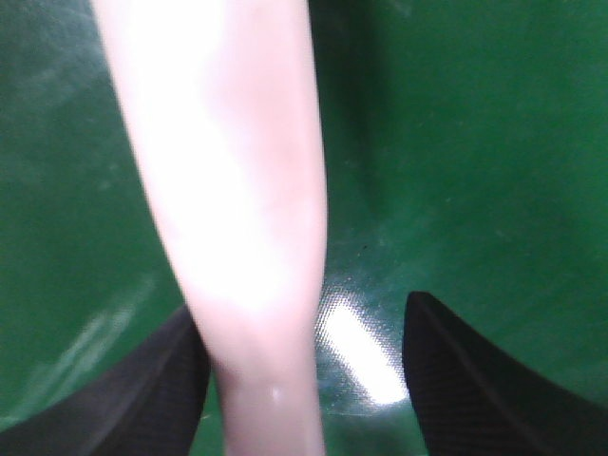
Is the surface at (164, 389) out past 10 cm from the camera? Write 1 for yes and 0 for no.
0

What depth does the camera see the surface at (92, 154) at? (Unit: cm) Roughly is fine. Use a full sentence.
The surface at (92, 154) lies at roughly 15 cm from the camera.

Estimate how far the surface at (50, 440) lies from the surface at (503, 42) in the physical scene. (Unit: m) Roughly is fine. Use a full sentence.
Going straight from the surface at (503, 42) to the surface at (50, 440) covers 0.15 m.

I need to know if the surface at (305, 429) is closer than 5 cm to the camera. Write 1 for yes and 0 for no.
0

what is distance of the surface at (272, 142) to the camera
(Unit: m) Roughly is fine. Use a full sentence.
The surface at (272, 142) lies at roughly 0.09 m from the camera.

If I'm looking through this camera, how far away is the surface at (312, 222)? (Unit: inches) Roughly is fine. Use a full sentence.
The estimated depth of the surface at (312, 222) from the camera is 4 in.

